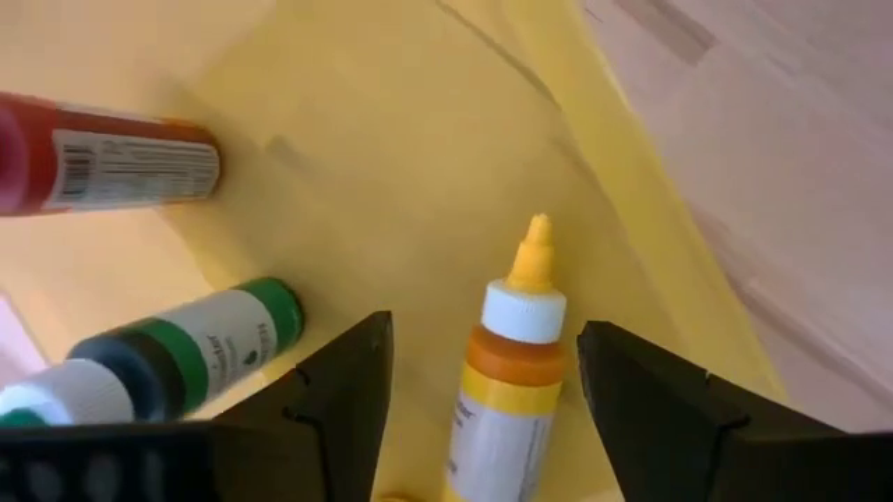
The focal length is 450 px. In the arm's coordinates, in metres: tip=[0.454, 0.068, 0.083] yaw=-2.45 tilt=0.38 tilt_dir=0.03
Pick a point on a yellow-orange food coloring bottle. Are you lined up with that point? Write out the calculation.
Yellow-orange food coloring bottle: at (504, 370)
Spot straight below the gripper: (518, 300)
Error right in the image ≈ -0.004 m
Error up in the image ≈ -0.022 m
Image right, in the arm's axes = (cos(yaw), sin(yaw)) = (cos(-2.45), sin(-2.45)) = (-0.770, -0.638)
Image up, in the arm's axes = (-sin(yaw), cos(yaw)) = (0.638, -0.770)
Move = error right · image right + error up · image up = -0.004 · (-0.770, -0.638) + (-0.022) · (0.638, -0.770) = (-0.011, 0.019) m
Goal = tip + move = (0.454, 0.068) + (-0.011, 0.019) = (0.443, 0.087) m
Distance to move = √((-0.011)² + 0.019²) = 0.022 m
Lined up (within 0.02 m)? 0.022 ≥ 0.02, so no
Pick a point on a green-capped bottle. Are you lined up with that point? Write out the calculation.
Green-capped bottle: at (169, 354)
Spot straight below the gripper: (518, 300)
Error right in the image ≈ -0.093 m
Error up in the image ≈ -0.012 m
Image right, in the arm's axes = (cos(yaw), sin(yaw)) = (cos(-2.45), sin(-2.45)) = (-0.770, -0.638)
Image up, in the arm's axes = (-sin(yaw), cos(yaw)) = (0.638, -0.770)
Move = error right · image right + error up · image up = -0.093 · (-0.770, -0.638) + (-0.012) · (0.638, -0.770) = (0.064, 0.069) m
Goal = tip + move = (0.454, 0.068) + (0.064, 0.069) = (0.518, 0.137) m
Distance to move = √(0.064² + 0.069²) = 0.094 m
Lined up (within 0.02 m)? 0.094 ≥ 0.02, so no
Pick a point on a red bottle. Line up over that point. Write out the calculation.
Red bottle: at (106, 158)
Spot straight below the gripper: (518, 300)
Error right in the image ≈ -0.122 m
Error up in the image ≈ 0.046 m
Image right, in the arm's axes = (cos(yaw), sin(yaw)) = (cos(-2.45), sin(-2.45)) = (-0.770, -0.638)
Image up, in the arm's axes = (-sin(yaw), cos(yaw)) = (0.638, -0.770)
Move = error right · image right + error up · image up = -0.122 · (-0.770, -0.638) + 0.046 · (0.638, -0.770) = (0.123, 0.042) m
Goal = tip + move = (0.454, 0.068) + (0.123, 0.042) = (0.577, 0.110) m
Distance to move = √(0.123² + 0.042²) = 0.130 m
Lined up before the move (within 0.02 m)? 0.130 ≥ 0.02, so no
